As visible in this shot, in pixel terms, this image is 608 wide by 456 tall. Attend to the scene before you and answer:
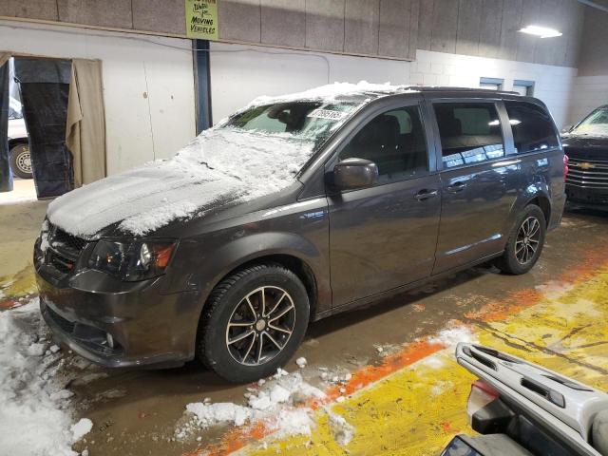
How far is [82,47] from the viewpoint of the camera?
6.31 m

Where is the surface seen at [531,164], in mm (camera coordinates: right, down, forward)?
(2030, -564, 4008)

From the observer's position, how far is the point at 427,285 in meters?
4.16

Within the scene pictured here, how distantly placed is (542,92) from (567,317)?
12.3m

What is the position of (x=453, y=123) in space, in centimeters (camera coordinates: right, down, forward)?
(113, -79, 340)

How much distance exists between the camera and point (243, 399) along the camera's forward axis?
250cm

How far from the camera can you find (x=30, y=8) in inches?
228

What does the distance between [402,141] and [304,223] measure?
103 centimetres

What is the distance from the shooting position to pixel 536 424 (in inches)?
47.0

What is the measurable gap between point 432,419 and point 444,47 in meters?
10.0

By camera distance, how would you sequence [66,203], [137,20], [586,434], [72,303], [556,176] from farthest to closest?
1. [137,20]
2. [556,176]
3. [66,203]
4. [72,303]
5. [586,434]

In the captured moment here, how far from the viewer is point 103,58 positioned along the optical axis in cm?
648

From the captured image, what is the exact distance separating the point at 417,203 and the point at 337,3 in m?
6.80

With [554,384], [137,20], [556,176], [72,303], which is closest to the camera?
[554,384]

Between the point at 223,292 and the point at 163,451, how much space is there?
2.63 feet

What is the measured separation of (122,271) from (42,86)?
5.96 m

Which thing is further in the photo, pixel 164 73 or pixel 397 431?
pixel 164 73

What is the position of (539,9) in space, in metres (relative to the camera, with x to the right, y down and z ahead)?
(6.62, -6.16, 12.64)

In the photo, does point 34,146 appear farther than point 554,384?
Yes

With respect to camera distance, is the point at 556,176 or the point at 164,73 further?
the point at 164,73

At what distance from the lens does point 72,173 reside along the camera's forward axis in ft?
24.2

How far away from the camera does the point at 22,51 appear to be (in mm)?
5965

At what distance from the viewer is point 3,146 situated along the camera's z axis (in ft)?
23.2
